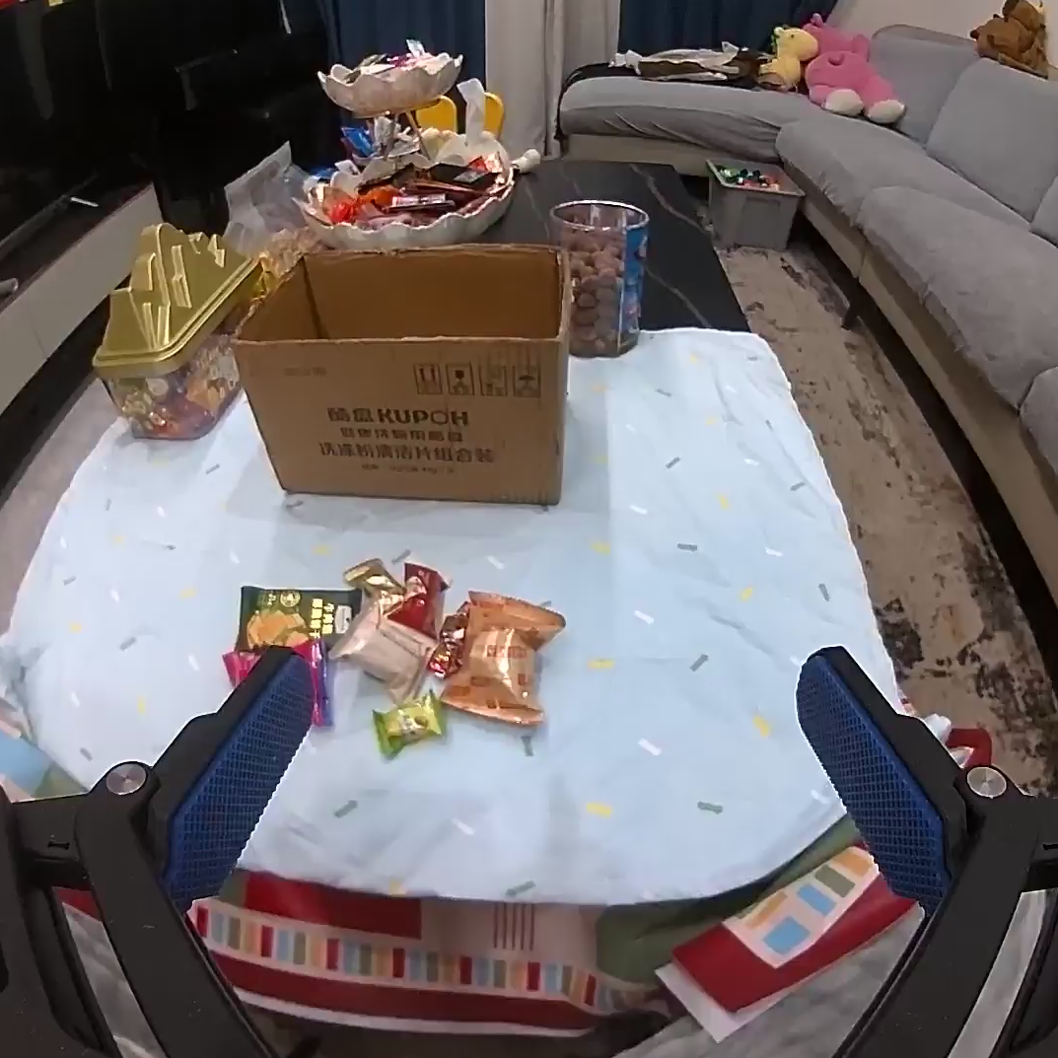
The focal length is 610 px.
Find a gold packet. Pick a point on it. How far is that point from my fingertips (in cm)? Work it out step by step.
Where the fingertips would meet: at (561, 639), depth ~ 12.9 cm
Gold packet: at (506, 631), depth ~ 34.8 cm
Forward = object depth - fingertip depth = 34.8 - 12.9 = 21.9 cm
Right of the fingertips ~ -3.1 cm
Down from the fingertips ~ 5.7 cm
Total distance = sqrt(forward**2 + right**2 + down**2) = sqrt(21.9**2 + (-3.1)**2 + 5.7**2) = 22.8 cm
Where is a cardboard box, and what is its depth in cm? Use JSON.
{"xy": [390, 374], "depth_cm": 38.4}
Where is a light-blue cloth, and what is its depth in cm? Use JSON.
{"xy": [697, 560], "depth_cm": 43.1}
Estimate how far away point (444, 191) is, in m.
0.671
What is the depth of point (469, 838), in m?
0.290
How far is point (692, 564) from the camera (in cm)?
43.0
